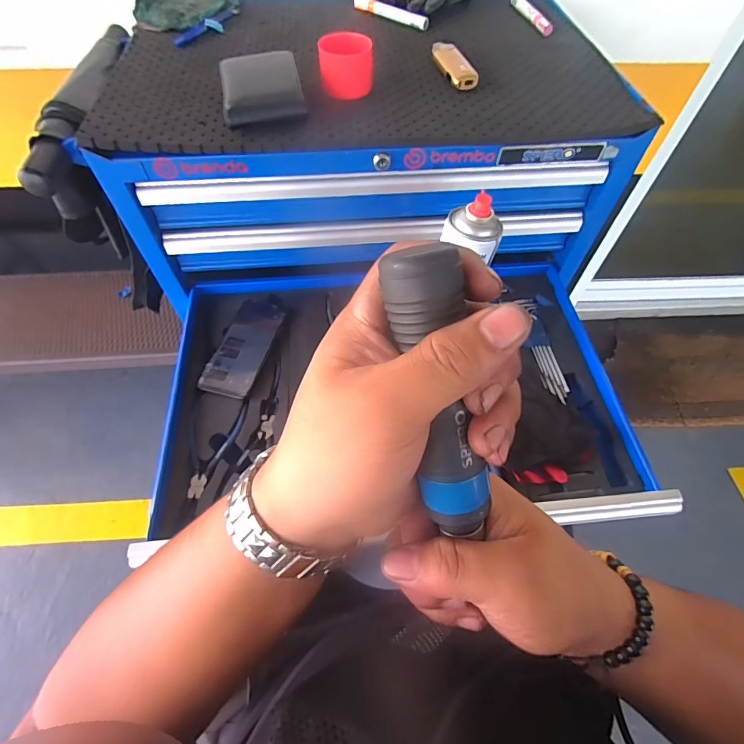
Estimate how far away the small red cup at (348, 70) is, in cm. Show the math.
Edges: (345, 31), (345, 100)
Actual size ≈ 8.6 cm
Apparent size = 100 - 31 = 69 px
Focal length ≈ 410 px
Distance from the camera = focal length * actual size / apparent size = 410 * 8.6 / 69 = 51.1 cm
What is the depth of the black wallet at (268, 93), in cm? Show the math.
Edges: (222, 94), (301, 83)
Actual size ≈ 9.3 cm
Apparent size = sqrt((301 - 222)^2 + (94 - 83)^2) = 80 px
Distance from the camera = focal length * actual size / apparent size = 410 * 9.3 / 80 = 47.7 cm
